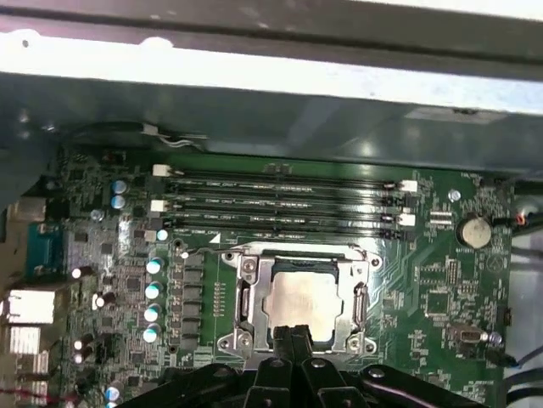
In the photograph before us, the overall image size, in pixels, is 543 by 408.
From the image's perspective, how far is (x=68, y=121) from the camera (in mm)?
146

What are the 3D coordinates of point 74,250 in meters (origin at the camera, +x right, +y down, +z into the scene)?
(-0.121, 0.026, 0.206)

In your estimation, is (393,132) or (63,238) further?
(63,238)

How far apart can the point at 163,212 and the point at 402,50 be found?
16.5cm

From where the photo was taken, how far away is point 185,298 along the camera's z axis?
0.676ft

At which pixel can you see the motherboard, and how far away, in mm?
[424, 281], 225 mm

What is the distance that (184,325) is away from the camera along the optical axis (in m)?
0.206

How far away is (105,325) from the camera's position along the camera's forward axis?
0.682 ft

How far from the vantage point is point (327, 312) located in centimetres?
21.1

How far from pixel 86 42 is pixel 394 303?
22.0 centimetres

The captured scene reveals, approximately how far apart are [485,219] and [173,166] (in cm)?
20.7

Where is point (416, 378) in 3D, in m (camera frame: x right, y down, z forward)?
(0.045, 0.052, 0.102)

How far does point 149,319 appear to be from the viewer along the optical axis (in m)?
0.202

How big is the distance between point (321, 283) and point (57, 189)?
173mm

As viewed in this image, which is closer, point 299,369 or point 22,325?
point 299,369

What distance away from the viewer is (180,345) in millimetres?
212

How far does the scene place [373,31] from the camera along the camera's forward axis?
63 mm

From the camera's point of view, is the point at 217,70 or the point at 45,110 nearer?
the point at 217,70
